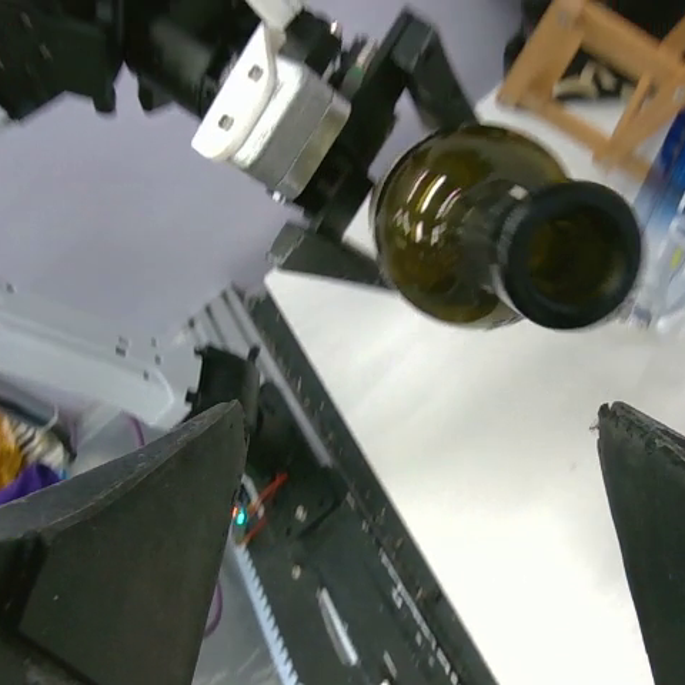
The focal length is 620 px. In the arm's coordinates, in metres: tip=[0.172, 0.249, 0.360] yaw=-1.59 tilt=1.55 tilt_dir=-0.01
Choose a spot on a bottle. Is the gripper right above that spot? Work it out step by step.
Bottle: at (507, 241)
Where the gripper would land: (653, 665)
Error right in the image ≈ 0.035 m, ignoring height (the point only appears left of the landing spot because of the viewpoint)
Error up in the image ≈ 0.014 m
Image right, in the arm's axes = (cos(yaw), sin(yaw)) = (cos(-1.59), sin(-1.59)) = (-0.019, -1.000)
Image up, in the arm's axes = (-sin(yaw), cos(yaw)) = (1.000, -0.019)
Move = error right × image right + error up × image up = 0.035 × (-0.019, -1.000) + 0.014 × (1.000, -0.019) = (0.013, -0.035) m
New position = tip + move = (0.172, 0.249) + (0.013, -0.035) = (0.185, 0.214) m
Distance to move = √(0.013² + (-0.035)²) = 0.037 m
Lined up (within 0.02 m)? 0.037 ≥ 0.02, so no
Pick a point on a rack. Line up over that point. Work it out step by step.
Rack: at (675, 64)
Where the gripper would land: (653, 665)
Error right in the image ≈ 0.122 m
Error up in the image ≈ 0.353 m
Image right, in the arm's axes = (cos(yaw), sin(yaw)) = (cos(-1.59), sin(-1.59)) = (-0.019, -1.000)
Image up, in the arm's axes = (-sin(yaw), cos(yaw)) = (1.000, -0.019)
Move = error right × image right + error up × image up = 0.122 × (-0.019, -1.000) + 0.353 × (1.000, -0.019) = (0.351, -0.129) m
New position = tip + move = (0.172, 0.249) + (0.351, -0.129) = (0.523, 0.120) m
Distance to move = √(0.351² + (-0.129)²) = 0.374 m
Lined up before moving (within 0.02 m)? 0.374 ≥ 0.02, so no
